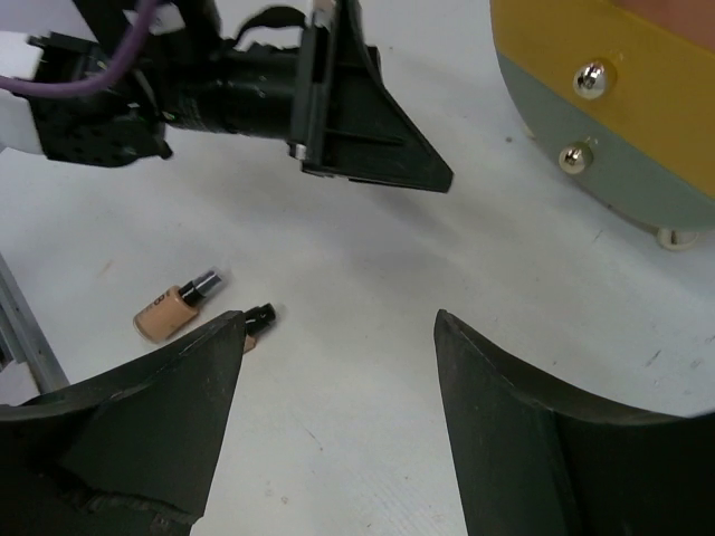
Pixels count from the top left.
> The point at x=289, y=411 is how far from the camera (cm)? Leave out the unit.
37.7
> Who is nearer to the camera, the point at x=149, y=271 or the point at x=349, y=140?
point at x=349, y=140
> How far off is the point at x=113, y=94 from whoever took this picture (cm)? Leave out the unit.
27.1
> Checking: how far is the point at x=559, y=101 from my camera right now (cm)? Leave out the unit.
31.2
